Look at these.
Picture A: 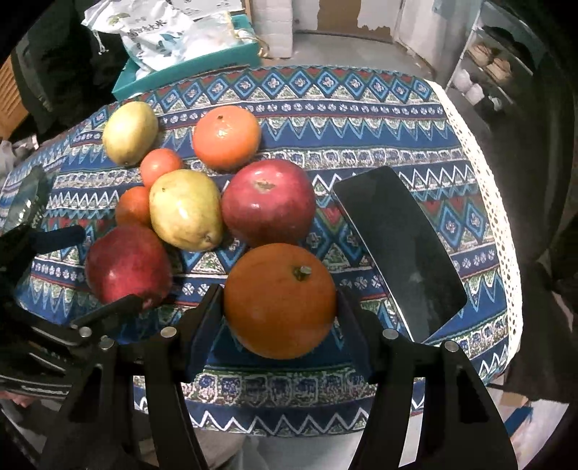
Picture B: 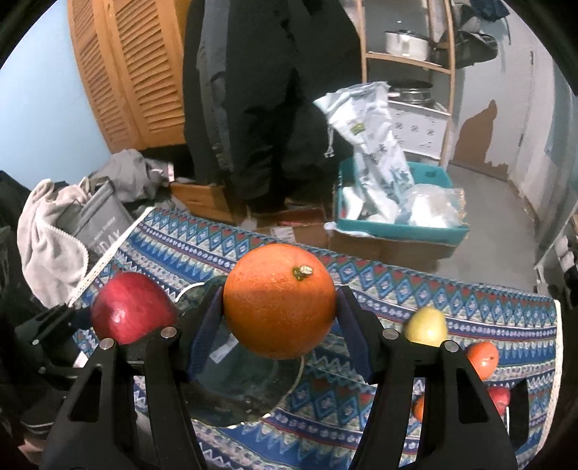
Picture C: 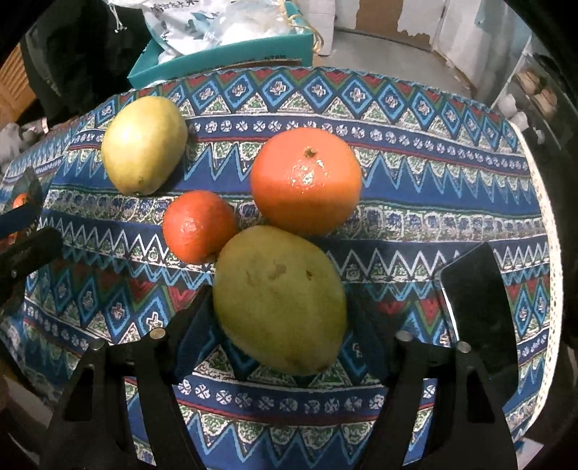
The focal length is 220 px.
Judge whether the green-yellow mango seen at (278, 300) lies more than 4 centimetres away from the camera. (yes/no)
yes
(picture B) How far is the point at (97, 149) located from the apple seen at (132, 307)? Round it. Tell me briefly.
About 128 centimetres, straight-line.
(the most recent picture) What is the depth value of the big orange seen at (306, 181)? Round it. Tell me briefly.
Maybe 11 centimetres.
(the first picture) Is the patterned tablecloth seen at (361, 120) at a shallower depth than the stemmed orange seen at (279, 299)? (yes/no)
no
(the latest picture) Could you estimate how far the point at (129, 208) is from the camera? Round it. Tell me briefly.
I'd estimate 16 centimetres.
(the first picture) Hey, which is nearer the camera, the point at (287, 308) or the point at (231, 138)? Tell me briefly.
The point at (287, 308), by the look of it.
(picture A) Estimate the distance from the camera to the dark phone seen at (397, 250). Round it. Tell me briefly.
Roughly 17 centimetres from the viewpoint.
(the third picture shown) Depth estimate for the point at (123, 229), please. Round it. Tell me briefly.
Somewhere near 15 centimetres.
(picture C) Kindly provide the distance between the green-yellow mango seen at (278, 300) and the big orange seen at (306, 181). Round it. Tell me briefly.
Best guess: 6 centimetres.
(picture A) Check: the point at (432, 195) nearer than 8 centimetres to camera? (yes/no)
no
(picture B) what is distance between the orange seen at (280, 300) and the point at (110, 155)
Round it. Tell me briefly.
About 137 centimetres apart.
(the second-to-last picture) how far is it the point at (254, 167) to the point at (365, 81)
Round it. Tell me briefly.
The distance is about 43 centimetres.
